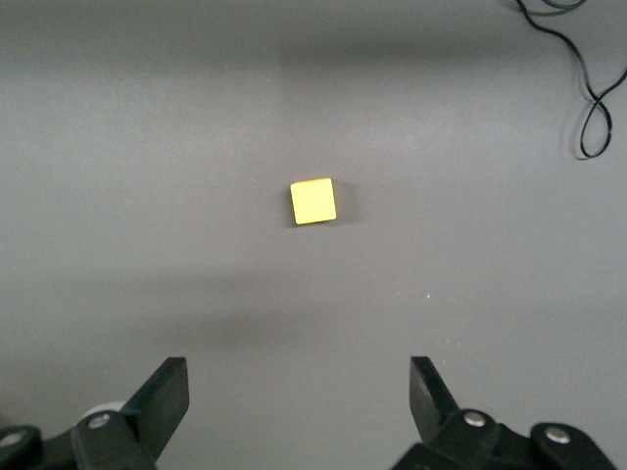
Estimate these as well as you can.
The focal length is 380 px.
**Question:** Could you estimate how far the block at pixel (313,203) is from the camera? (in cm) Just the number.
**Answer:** 46.9

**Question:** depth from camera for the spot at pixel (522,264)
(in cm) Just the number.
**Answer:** 52.6

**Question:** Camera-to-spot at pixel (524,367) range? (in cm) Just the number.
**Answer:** 55.3

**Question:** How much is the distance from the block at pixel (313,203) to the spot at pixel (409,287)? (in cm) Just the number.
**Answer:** 18.8

